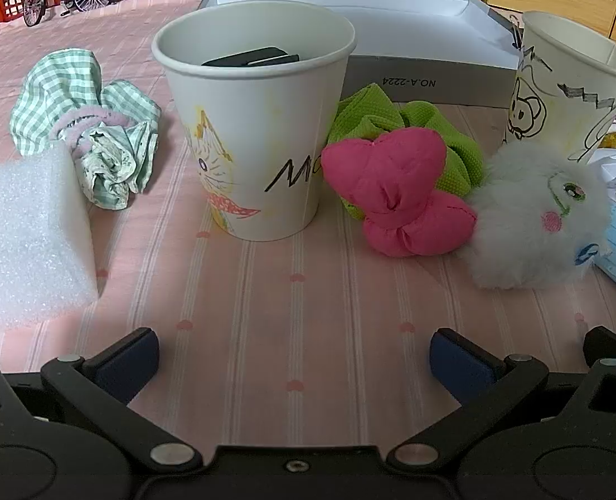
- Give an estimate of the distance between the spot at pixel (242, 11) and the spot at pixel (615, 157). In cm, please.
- Roughly 22.2 cm in a straight line.
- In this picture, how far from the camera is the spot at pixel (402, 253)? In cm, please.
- I'd say 16.8 cm.
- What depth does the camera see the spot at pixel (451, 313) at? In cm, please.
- It's 16.3 cm away.
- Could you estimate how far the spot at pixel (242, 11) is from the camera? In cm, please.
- It's about 15.6 cm away.
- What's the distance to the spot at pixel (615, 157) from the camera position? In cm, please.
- It's about 19.5 cm away.
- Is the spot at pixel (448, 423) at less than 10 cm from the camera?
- yep
